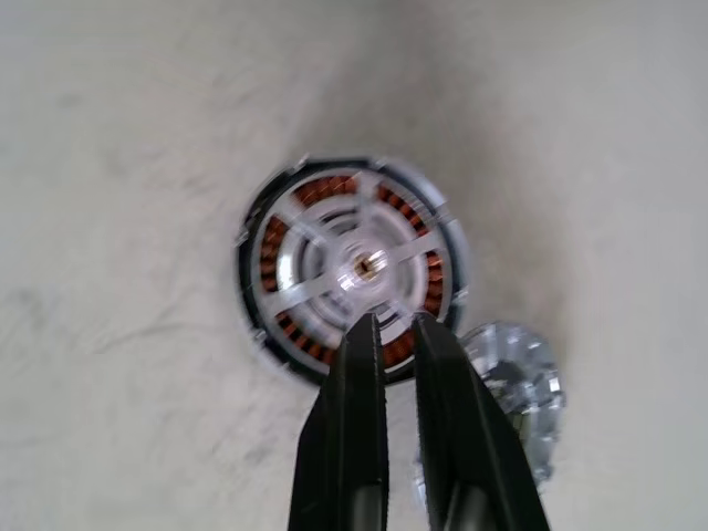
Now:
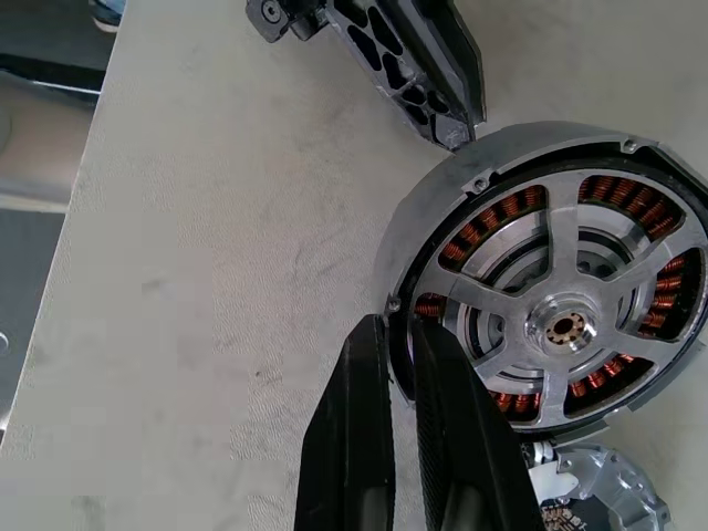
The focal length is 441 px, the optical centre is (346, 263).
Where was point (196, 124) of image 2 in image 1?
out of view
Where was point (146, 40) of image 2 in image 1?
out of view
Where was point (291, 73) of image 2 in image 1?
out of view
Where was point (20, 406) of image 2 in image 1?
out of view
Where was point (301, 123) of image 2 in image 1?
out of view
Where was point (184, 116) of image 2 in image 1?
out of view
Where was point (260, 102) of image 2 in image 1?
out of view
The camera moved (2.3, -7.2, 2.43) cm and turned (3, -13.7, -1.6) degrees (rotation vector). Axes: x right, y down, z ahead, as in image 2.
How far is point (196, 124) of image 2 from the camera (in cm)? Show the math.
Match in image 1: out of view, so can't triangulate
Estimated depth ~ 18.1 cm
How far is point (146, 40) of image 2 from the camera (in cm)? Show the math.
Match in image 1: out of view, so can't triangulate
Estimated depth ~ 18.6 cm
